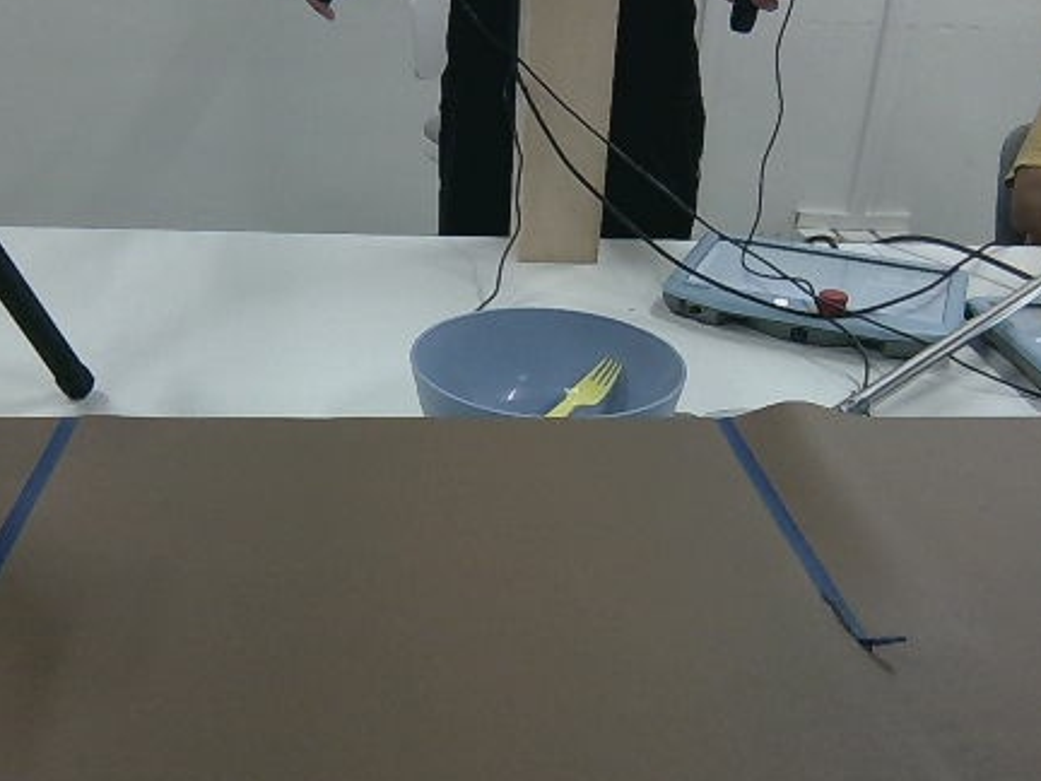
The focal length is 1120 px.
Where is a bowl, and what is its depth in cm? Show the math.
Position in the image: (512, 360)
Opposite edges: (413, 361), (683, 365)
Size in the image = √((683 - 413)² + (365 - 361)²) = 270 px
Actual size ≈ 19.5 cm
Distance from the camera = focal length × actual size / size in the image = 1120 × 19.5 / 270 = 80.9 cm
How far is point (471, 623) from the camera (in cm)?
51.1
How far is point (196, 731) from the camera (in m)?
0.440
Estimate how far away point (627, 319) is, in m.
1.123
